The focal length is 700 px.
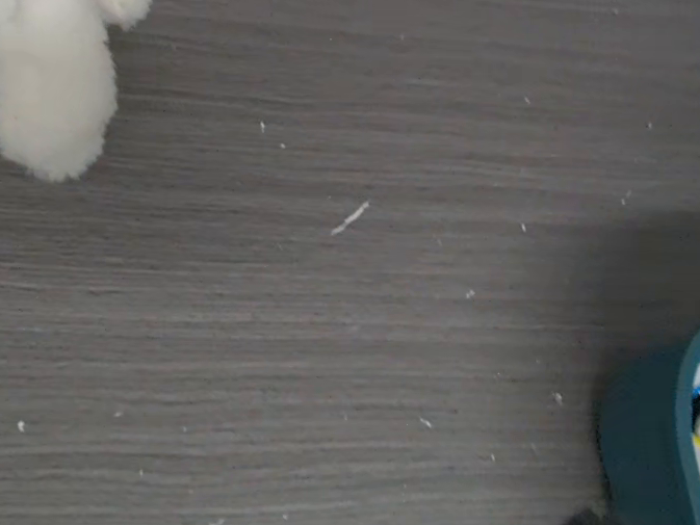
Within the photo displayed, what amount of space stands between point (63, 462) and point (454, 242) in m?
0.190

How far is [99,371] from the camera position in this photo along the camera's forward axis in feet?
0.895

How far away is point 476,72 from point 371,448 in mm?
181

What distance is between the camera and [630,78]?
0.390 metres

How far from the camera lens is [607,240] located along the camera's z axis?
360 millimetres

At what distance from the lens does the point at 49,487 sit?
25.8 centimetres

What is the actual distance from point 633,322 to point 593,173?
0.224ft

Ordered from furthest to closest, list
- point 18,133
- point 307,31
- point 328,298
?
point 307,31 → point 328,298 → point 18,133

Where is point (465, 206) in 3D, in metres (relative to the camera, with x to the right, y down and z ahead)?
(0.051, -0.026, 0.342)

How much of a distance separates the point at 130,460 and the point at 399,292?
0.132m

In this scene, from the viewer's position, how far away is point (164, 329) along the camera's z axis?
0.936 feet

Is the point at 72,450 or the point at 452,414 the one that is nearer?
the point at 72,450

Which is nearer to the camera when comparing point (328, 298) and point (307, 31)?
point (328, 298)

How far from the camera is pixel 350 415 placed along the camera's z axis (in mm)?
302

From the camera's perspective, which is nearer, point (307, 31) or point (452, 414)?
point (452, 414)

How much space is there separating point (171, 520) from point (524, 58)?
0.268 metres

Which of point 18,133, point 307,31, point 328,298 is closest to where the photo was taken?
point 18,133

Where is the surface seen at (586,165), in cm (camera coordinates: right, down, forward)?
(11.2, -4.7, 36.7)

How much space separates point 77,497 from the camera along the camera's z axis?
261 millimetres

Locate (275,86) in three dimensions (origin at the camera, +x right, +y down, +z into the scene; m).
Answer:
(-0.037, -0.079, 0.326)

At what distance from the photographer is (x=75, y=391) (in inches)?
10.57

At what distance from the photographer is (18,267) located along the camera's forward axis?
10.67 inches

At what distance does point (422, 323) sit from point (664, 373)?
89 mm
